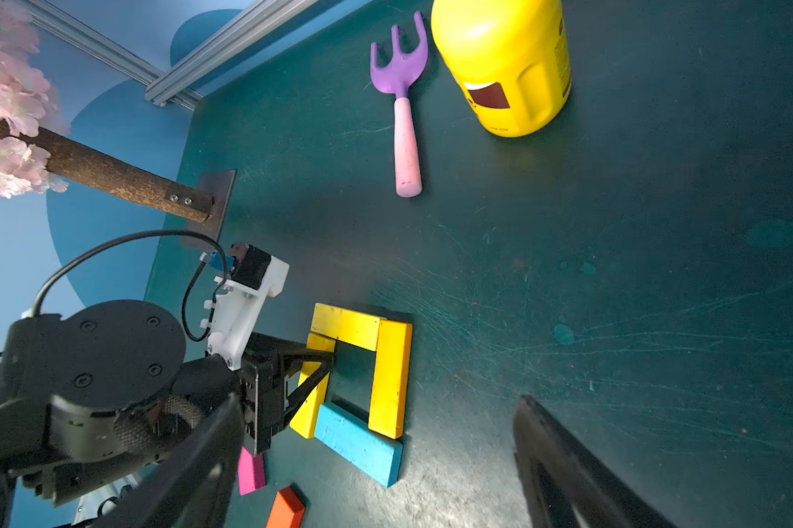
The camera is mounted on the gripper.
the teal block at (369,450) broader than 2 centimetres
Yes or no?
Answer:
yes
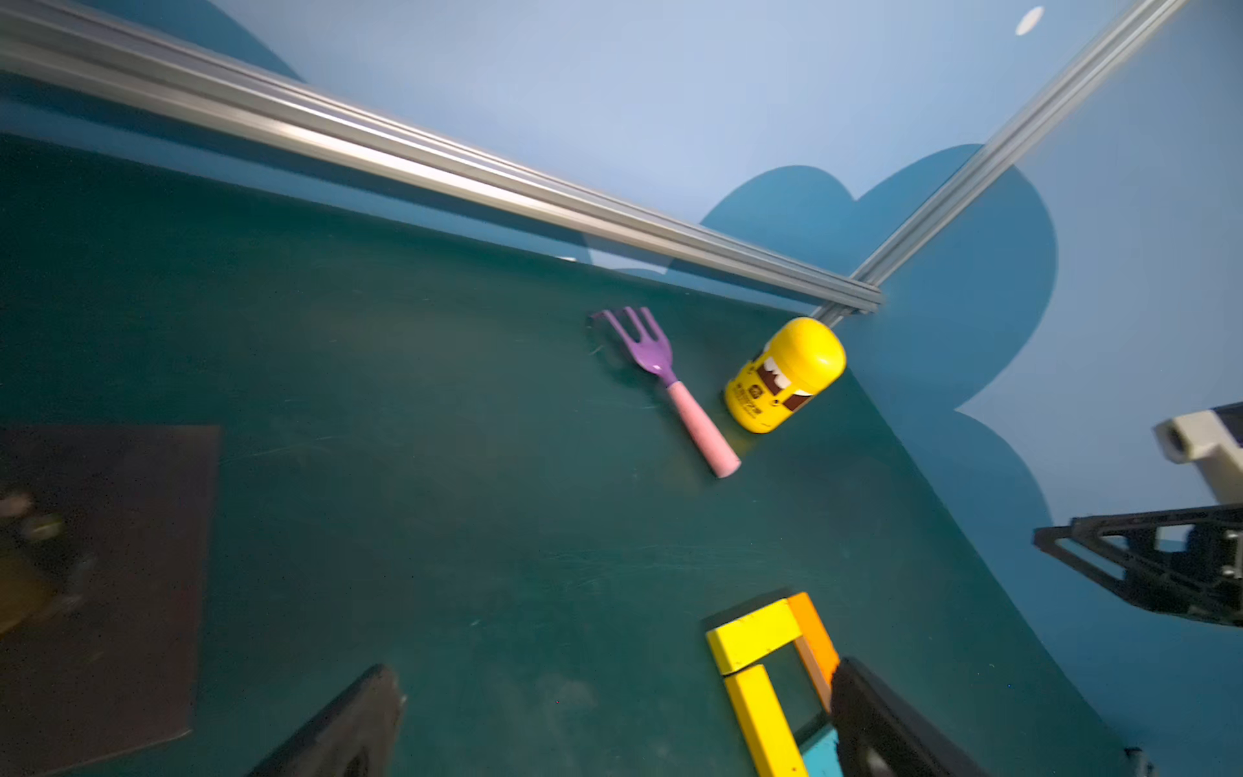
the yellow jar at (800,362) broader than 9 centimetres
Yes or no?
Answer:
no
